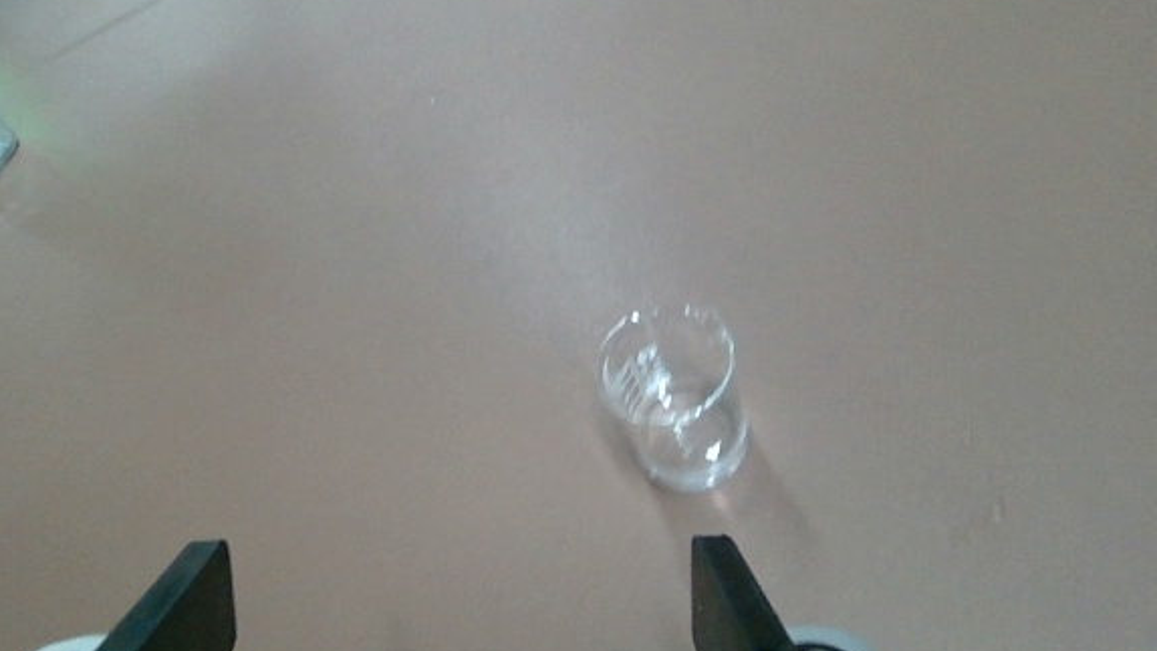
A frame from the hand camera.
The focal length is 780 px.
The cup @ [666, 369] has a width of 0.051 meters.
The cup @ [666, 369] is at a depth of 0.326 meters.
